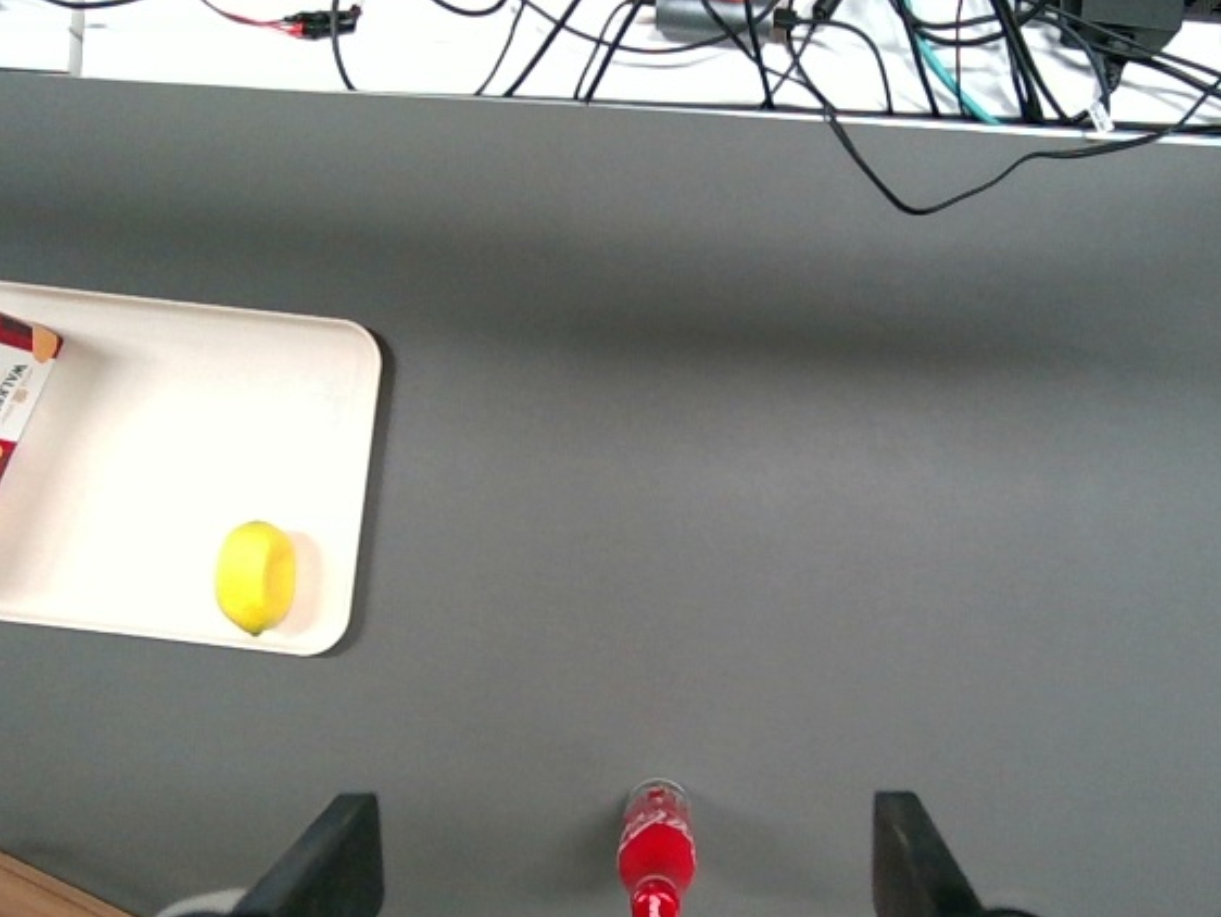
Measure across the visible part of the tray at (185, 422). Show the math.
Physical size: about 28.7 cm
Edge pixels: (16, 453), (364, 492)
Size in pixels = sqrt((364 - 16)^2 + (492 - 453)^2) = 350 px
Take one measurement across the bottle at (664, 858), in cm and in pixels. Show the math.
Physical size: about 5.1 cm
Edge pixels: (618, 858), (696, 858)
Size in pixels = 696 - 618 = 78 px
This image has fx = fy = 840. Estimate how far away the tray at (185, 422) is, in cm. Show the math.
Distance from the camera = focal length * physical size / size in pixels = 840 * 28.7 / 350 = 68.9 cm
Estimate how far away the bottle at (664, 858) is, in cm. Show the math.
Distance from the camera = focal length * physical size / size in pixels = 840 * 5.1 / 78 = 54.9 cm
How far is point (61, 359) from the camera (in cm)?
67.7
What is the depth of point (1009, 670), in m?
0.670
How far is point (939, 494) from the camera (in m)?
0.676
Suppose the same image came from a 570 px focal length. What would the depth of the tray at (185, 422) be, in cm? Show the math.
Distance from the camera = focal length * physical size / size in pixels = 570 * 28.7 / 350 = 46.7 cm
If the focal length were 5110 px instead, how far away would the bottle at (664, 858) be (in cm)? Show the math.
Distance from the camera = focal length * physical size / size in pixels = 5110 * 5.1 / 78 = 334.1 cm
